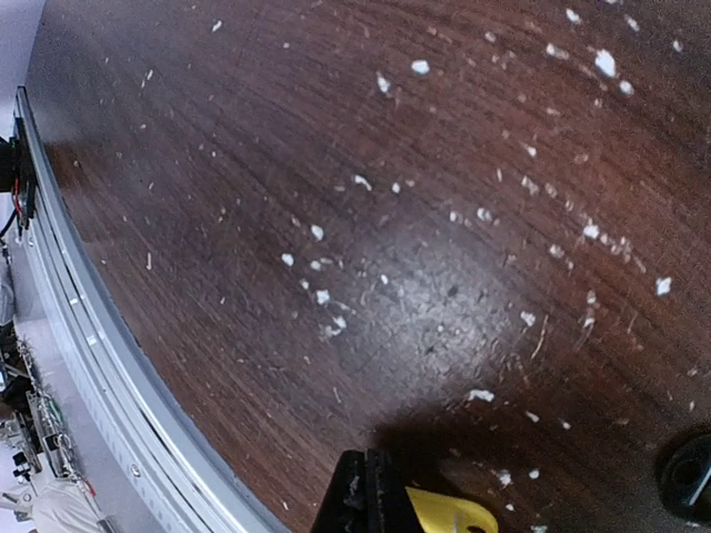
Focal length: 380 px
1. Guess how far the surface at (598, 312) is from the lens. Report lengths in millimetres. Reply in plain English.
It's 63 millimetres away.
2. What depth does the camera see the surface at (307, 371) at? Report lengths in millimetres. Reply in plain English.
Close to 105 millimetres.
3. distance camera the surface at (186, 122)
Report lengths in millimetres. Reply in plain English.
The depth is 123 millimetres.
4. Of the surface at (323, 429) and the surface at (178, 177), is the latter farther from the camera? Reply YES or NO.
YES
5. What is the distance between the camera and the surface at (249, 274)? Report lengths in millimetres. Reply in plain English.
The depth is 113 millimetres.
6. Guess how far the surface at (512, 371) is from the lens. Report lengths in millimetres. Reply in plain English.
Somewhere near 74 millimetres.
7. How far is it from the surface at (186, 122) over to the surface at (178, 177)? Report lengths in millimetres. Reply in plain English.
approx 21 millimetres
